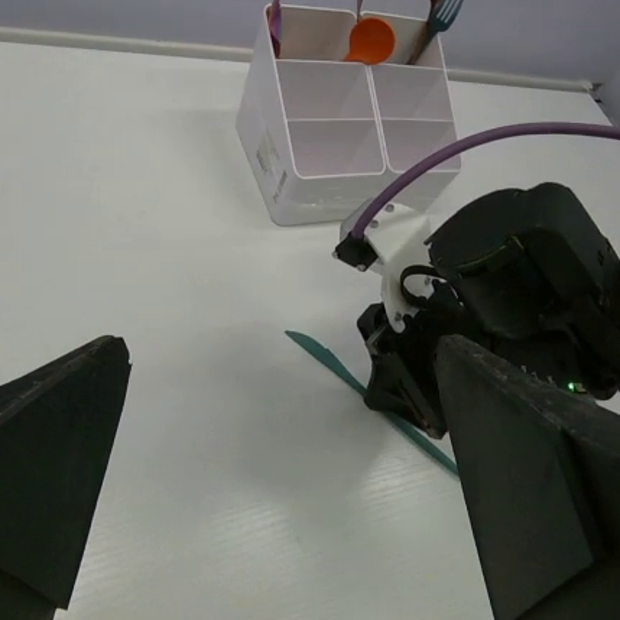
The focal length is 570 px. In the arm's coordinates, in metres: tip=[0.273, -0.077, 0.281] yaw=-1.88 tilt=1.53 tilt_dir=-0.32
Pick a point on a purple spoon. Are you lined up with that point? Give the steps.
Purple spoon: at (273, 25)
Spot straight below the gripper: (166, 549)
Offset right in the picture ≈ 0.023 m
Offset up in the picture ≈ 0.398 m
Picture right, in the arm's axes = (cos(yaw), sin(yaw)) = (cos(-1.88), sin(-1.88)) = (-0.304, -0.953)
Picture up, in the arm's axes = (-sin(yaw), cos(yaw)) = (0.953, -0.304)
Move = offset right × picture right + offset up × picture up = 0.023 × (-0.304, -0.953) + 0.398 × (0.953, -0.304) = (0.372, -0.143) m
Goal = tip + move = (0.273, -0.077) + (0.372, -0.143) = (0.645, -0.220) m
Length of the move = √(0.372² + (-0.143)²) = 0.399 m
Lined up (within 0.02 m)? 0.399 ≥ 0.02, so no
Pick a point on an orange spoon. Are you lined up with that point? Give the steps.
Orange spoon: at (372, 36)
Spot straight below the gripper: (166, 549)
Offset right in the picture ≈ 0.110 m
Offset up in the picture ≈ 0.401 m
Picture right, in the arm's axes = (cos(yaw), sin(yaw)) = (cos(-1.88), sin(-1.88)) = (-0.304, -0.953)
Picture up, in the arm's axes = (-sin(yaw), cos(yaw)) = (0.953, -0.304)
Move = offset right × picture right + offset up × picture up = 0.110 × (-0.304, -0.953) + 0.401 × (0.953, -0.304) = (0.349, -0.227) m
Goal = tip + move = (0.273, -0.077) + (0.349, -0.227) = (0.622, -0.304) m
Length of the move = √(0.349² + (-0.227)²) = 0.416 m
Lined up (within 0.02 m)? 0.416 ≥ 0.02, so no
